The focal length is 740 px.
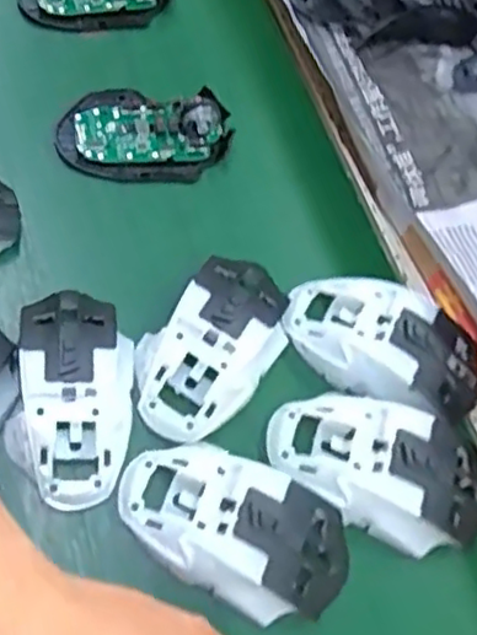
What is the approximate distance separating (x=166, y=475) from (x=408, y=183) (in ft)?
0.867

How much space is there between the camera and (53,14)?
521mm

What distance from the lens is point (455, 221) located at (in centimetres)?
52.5

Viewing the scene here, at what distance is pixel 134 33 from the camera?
0.544 m

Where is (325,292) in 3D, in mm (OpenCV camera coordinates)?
(50, -16, 462)

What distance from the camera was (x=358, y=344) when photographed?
440mm

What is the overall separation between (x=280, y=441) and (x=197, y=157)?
0.195 meters

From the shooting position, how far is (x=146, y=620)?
1.016ft

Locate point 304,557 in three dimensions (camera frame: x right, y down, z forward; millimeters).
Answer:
(29, 114, 382)

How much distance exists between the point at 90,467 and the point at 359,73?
35.0 cm

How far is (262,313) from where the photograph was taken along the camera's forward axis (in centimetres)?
42.9

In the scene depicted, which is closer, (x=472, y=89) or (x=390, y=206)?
(x=390, y=206)

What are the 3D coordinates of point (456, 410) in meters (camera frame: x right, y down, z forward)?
(0.119, 0.050, 0.451)

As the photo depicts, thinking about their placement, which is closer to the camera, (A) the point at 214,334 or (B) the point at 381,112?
(A) the point at 214,334

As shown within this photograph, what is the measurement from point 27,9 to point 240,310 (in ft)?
0.966

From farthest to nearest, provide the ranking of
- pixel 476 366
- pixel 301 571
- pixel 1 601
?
1. pixel 476 366
2. pixel 301 571
3. pixel 1 601

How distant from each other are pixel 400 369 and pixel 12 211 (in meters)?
0.243

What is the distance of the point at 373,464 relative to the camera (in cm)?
40.7

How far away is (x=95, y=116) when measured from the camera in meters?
0.484

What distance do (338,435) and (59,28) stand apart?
34.9 cm

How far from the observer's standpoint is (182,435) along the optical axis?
0.411m

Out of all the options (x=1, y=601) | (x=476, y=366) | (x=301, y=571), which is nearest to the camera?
(x=1, y=601)

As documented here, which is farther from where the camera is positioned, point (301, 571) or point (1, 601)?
point (301, 571)
